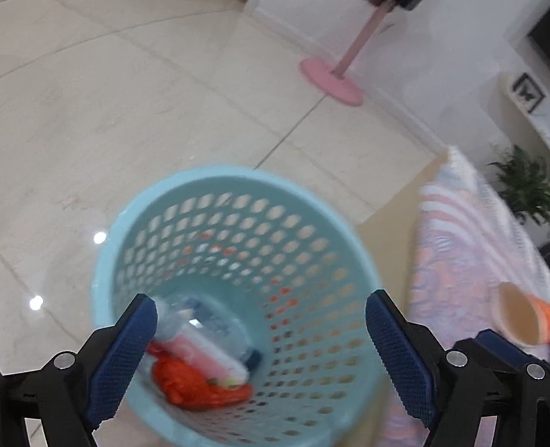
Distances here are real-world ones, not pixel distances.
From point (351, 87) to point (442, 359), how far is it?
163.0cm

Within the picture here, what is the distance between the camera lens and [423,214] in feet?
1.189

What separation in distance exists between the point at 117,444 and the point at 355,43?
5.420 feet

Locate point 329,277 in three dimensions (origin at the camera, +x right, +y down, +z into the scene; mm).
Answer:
(64, 63, 356)

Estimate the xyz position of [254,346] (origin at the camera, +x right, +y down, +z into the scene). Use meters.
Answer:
(-0.030, 0.185, 0.439)

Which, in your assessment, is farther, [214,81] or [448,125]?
[448,125]

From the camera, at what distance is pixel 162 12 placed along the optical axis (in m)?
1.164

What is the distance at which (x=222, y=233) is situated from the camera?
0.375 m

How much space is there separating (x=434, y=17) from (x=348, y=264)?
1588mm

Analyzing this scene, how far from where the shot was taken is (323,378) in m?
0.303

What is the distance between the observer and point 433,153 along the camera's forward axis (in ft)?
5.319

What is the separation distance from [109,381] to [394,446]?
19.0cm

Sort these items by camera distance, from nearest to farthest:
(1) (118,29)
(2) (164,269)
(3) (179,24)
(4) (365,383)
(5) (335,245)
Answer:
1. (4) (365,383)
2. (5) (335,245)
3. (2) (164,269)
4. (1) (118,29)
5. (3) (179,24)

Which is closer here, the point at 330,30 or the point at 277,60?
the point at 277,60

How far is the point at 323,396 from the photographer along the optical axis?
274mm

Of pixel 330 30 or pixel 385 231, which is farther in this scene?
pixel 330 30

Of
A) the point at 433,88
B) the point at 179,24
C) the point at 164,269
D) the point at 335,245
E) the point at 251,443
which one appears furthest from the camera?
the point at 433,88

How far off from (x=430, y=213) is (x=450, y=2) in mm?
1506

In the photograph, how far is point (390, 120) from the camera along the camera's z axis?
5.056ft

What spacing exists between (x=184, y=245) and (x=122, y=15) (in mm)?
1280

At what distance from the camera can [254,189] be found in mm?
329

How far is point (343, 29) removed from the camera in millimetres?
1442

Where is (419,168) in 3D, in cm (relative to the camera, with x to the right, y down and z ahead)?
(70.7, -26.2, 137.8)
